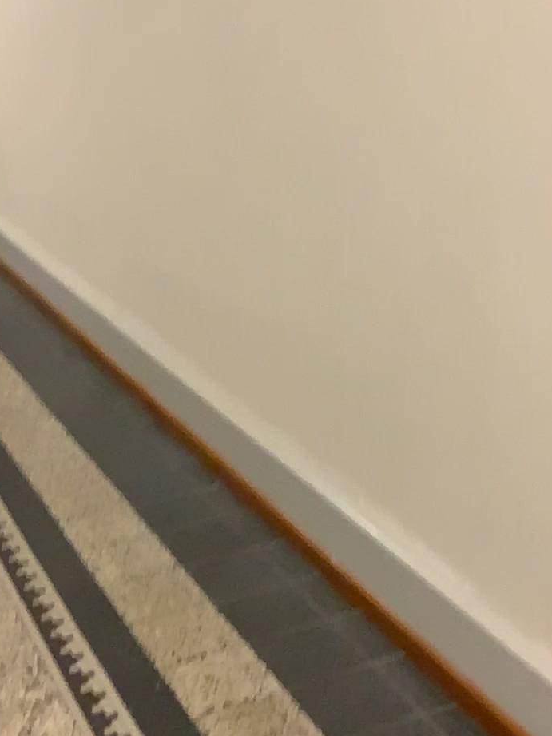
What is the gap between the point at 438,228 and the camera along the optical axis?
2.36 meters

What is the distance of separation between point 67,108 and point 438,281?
2640mm

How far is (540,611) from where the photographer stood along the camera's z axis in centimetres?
224

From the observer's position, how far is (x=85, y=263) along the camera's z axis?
15.8ft

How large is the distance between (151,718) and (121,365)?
7.03ft

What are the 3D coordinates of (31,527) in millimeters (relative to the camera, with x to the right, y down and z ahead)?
(-633, 412, 3305)

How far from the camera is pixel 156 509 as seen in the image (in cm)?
338

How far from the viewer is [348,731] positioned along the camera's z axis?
7.92 feet

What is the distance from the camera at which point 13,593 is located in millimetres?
2995

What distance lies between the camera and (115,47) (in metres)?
4.05

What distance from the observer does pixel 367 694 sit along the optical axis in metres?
2.53

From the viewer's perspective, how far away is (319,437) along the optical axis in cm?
302

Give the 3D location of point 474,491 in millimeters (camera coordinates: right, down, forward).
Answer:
(372, 231, 2385)

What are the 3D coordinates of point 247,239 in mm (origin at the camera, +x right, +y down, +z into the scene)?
(-74, -330, 3257)
